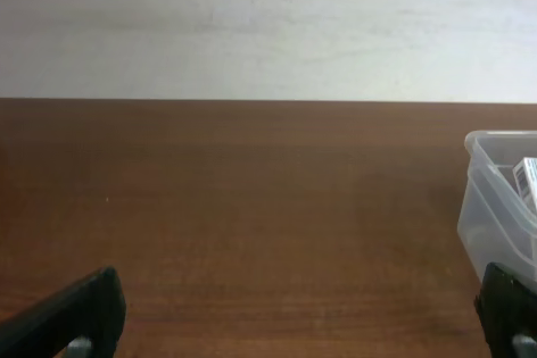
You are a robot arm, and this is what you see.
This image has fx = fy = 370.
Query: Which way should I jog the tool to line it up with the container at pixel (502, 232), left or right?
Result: Right
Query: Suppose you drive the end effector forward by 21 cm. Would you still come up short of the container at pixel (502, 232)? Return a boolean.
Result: False
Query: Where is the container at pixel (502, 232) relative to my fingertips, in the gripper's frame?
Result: 13.7 cm right / 8.8 cm down / 13.4 cm forward
